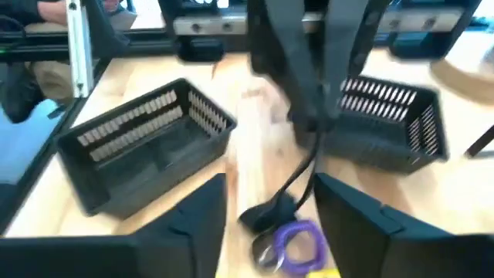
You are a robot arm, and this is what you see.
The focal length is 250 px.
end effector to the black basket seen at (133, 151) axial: 0.182m
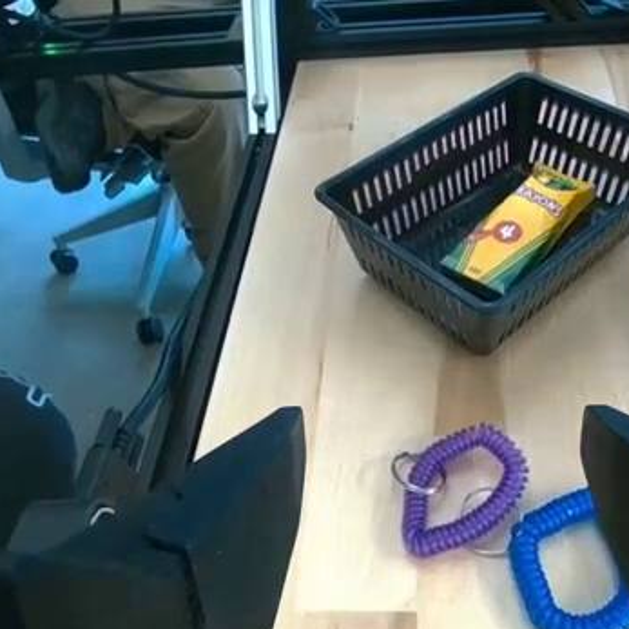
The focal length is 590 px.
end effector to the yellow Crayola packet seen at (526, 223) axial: 0.207m
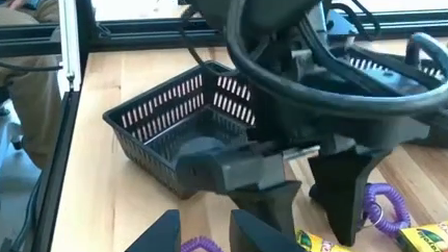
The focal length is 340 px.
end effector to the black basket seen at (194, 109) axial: 0.299m
